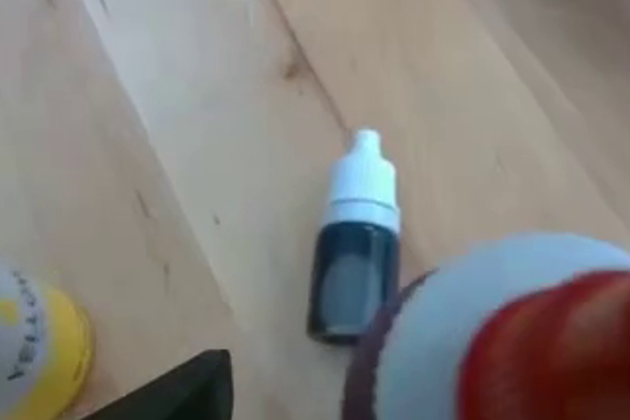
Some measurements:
Query: How far are the gripper fingertips from the upright red-capped purple bottle seen at [564, 417]?
Result: 7.0 centimeters.
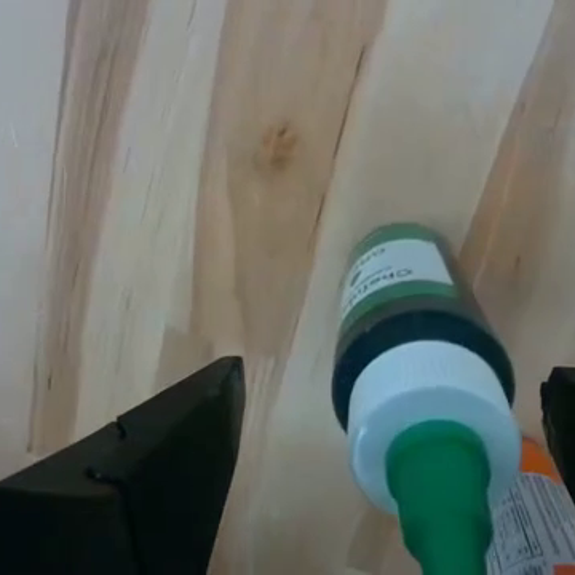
Query: How far are the gripper fingertips from the orange bottle seen at [524, 519]?
Result: 7.2 centimeters.
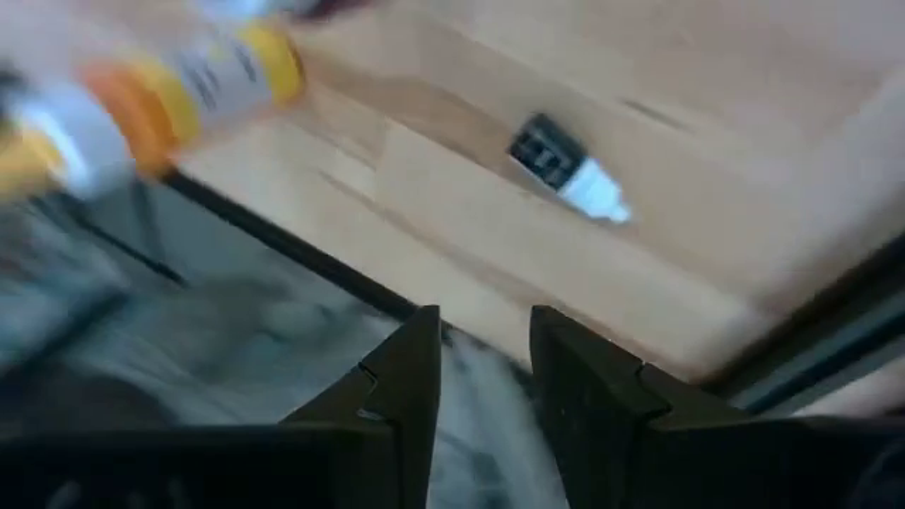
Query: How far are the gripper fingertips from the tiny dark vial seen at [563, 167]?
Result: 7.3 centimeters.
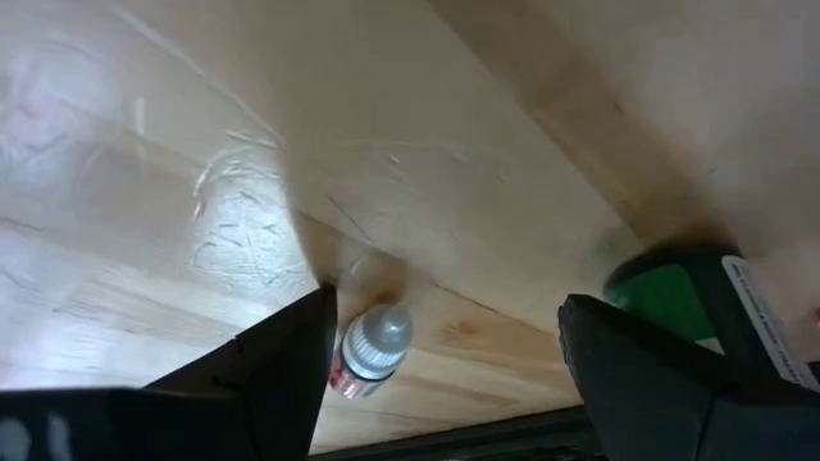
Query: How far are the gripper fingertips from the white cap seen at [369, 348]?
Result: 2.4 centimeters.
